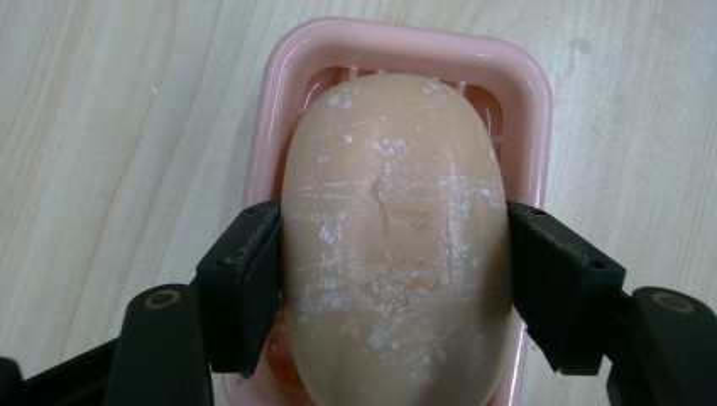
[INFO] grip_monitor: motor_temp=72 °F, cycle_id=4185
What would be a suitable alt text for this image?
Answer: A black two-fingered gripper holds a peach-colored bar of soap over a pink dish on a light wood-grain surface.
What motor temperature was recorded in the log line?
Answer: 72 °F
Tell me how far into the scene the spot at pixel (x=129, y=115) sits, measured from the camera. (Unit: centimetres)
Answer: 14.0 cm
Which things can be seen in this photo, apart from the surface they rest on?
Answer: Bar of soap, pink dish, black gripper fingers
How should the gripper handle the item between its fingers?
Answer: Squeeze it gently but firmly from both sides, since a smooth bar can slip.
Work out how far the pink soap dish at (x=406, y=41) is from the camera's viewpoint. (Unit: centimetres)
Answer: 11.2 cm
